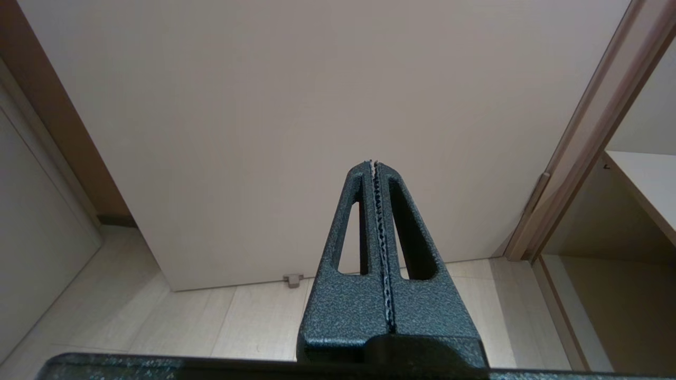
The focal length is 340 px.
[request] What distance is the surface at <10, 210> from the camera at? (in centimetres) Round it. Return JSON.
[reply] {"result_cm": 70}
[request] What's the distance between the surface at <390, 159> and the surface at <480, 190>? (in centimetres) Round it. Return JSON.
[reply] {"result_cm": 24}
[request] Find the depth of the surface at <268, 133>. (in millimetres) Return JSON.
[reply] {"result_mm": 585}
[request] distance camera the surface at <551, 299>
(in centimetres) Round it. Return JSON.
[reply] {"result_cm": 80}
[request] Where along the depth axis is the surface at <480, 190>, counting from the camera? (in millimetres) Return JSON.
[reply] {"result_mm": 741}
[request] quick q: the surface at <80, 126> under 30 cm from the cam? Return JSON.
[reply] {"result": false}
